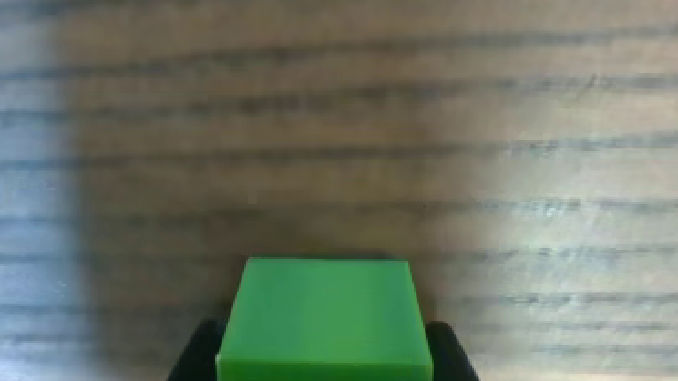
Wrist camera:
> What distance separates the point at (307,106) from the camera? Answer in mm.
88 mm
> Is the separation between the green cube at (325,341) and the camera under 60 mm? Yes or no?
No
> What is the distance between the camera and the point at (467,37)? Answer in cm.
8.5 cm
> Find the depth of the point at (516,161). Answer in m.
0.091 m
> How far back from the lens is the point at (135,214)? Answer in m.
0.093 m
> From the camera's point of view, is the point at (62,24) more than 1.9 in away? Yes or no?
Yes
